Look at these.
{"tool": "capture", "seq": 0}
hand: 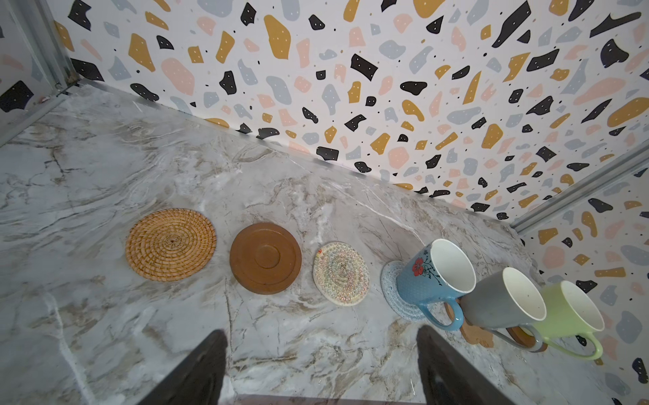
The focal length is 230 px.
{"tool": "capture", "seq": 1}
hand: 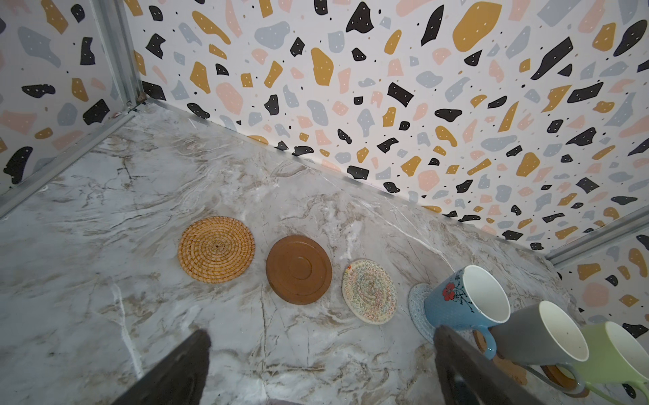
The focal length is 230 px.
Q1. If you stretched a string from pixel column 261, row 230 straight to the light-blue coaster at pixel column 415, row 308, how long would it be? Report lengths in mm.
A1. 305mm

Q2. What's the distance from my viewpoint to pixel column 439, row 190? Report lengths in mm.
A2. 599mm

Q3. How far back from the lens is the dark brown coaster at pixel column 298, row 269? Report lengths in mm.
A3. 372mm

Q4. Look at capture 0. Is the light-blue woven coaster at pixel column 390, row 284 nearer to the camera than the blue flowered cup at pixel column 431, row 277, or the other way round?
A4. the blue flowered cup

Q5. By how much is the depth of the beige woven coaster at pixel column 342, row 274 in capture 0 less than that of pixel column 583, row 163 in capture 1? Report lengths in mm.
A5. 112mm

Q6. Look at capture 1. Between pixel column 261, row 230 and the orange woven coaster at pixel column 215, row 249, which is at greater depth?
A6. pixel column 261, row 230

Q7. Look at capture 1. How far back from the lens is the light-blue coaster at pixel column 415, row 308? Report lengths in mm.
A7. 408mm

